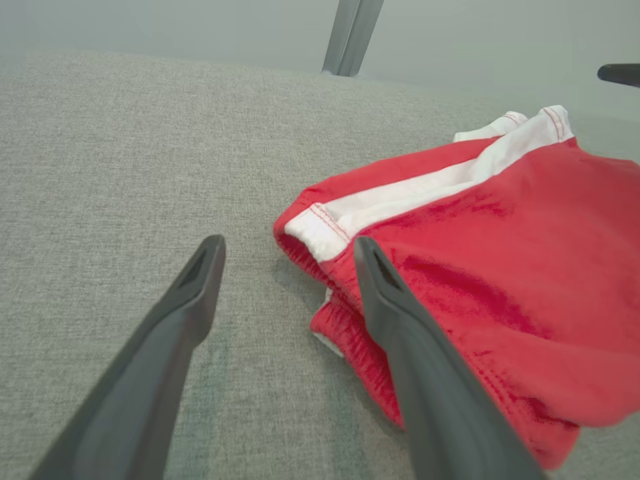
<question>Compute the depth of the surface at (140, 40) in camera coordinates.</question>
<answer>0.510 meters</answer>
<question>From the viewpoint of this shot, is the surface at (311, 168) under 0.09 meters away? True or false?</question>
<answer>false</answer>
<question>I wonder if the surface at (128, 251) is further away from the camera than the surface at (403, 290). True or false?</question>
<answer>true</answer>
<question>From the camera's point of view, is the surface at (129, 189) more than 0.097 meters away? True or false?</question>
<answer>true</answer>
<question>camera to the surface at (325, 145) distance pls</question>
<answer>0.237 meters</answer>
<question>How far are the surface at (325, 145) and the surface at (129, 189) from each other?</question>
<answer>0.135 meters</answer>
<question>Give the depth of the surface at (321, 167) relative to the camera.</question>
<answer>0.219 meters</answer>
